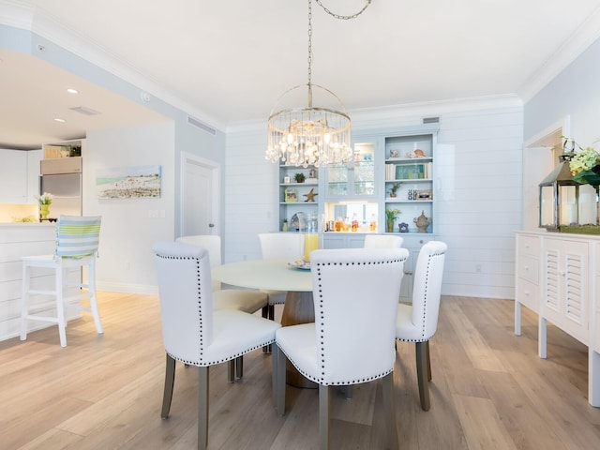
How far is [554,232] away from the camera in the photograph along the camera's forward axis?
2.33 m

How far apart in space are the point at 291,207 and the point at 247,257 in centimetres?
111

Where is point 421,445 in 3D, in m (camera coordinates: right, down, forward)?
(0.54, 0.98, 1.42)

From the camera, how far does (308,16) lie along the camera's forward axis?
8.39ft

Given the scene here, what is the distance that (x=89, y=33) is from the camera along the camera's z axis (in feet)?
9.18

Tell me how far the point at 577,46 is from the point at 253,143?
406 centimetres

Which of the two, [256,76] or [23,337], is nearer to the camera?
[23,337]

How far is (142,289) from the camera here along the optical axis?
444 centimetres

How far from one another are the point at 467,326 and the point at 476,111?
2.85m

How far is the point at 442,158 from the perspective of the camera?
442 cm

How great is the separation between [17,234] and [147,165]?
1.87 meters

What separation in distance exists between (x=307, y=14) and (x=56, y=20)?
6.66ft

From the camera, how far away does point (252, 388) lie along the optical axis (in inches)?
76.4

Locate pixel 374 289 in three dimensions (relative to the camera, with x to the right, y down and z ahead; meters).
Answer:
(0.28, 0.24, 1.21)

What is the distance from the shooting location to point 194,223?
15.9 ft

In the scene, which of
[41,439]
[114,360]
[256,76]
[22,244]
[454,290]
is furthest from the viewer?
[454,290]

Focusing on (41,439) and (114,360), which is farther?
(114,360)

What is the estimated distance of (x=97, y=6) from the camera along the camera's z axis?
2443 millimetres

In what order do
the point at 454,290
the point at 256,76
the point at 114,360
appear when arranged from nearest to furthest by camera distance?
the point at 114,360
the point at 256,76
the point at 454,290

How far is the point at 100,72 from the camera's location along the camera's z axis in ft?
10.5

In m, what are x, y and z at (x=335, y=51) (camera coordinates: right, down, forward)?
(0.34, -1.68, 3.10)

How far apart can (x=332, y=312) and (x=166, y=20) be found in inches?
108

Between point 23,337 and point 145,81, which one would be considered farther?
point 145,81
